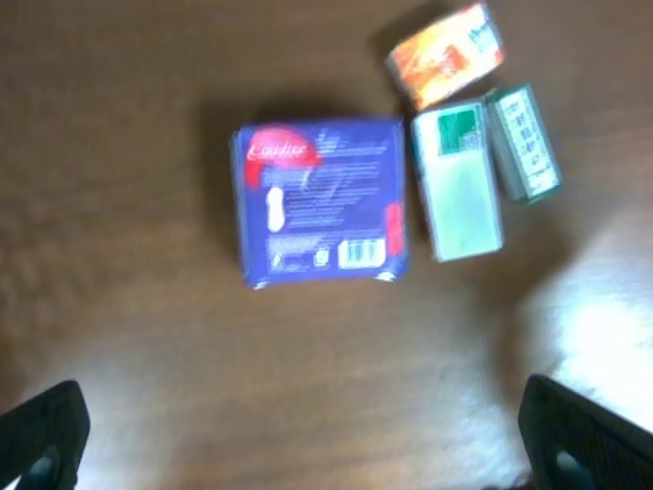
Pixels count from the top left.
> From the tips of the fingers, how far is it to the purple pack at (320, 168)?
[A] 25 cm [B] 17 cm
[A]
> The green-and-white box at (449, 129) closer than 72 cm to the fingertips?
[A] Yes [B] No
[A]
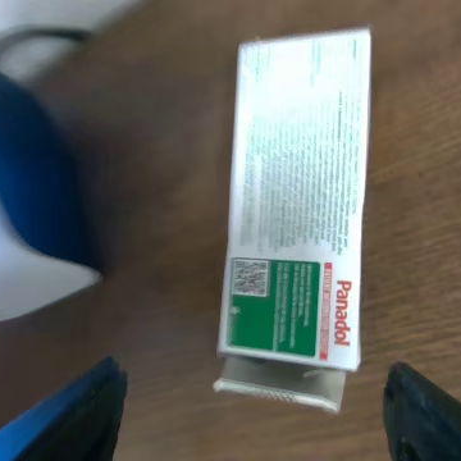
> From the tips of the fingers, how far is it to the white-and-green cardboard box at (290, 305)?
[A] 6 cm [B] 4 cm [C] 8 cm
[C]
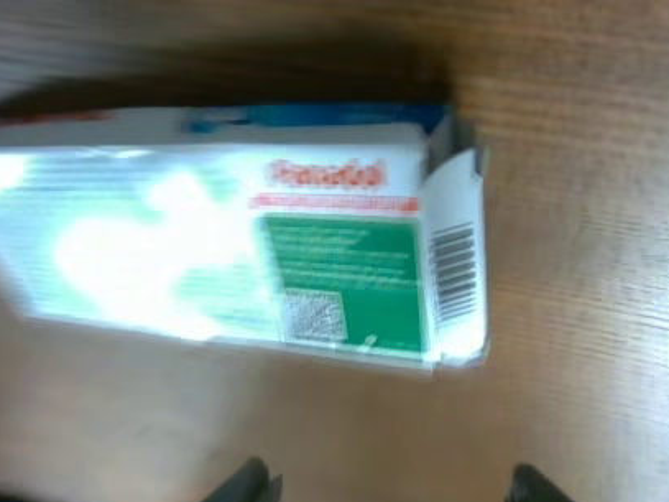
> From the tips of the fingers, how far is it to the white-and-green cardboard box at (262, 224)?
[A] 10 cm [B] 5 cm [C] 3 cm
[B]
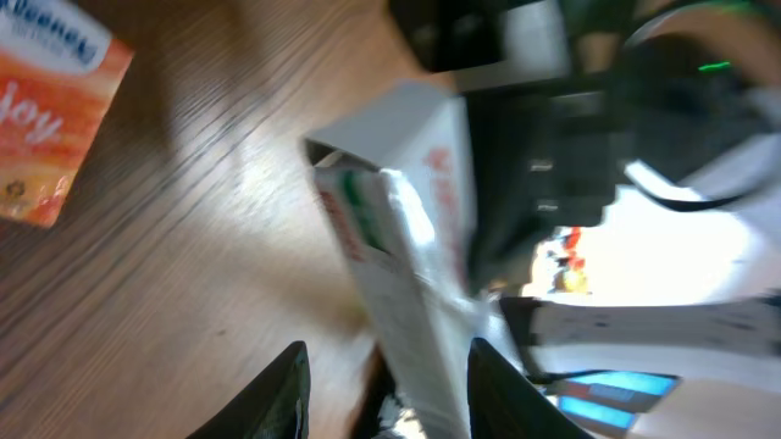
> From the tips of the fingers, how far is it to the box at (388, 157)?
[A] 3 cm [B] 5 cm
[B]
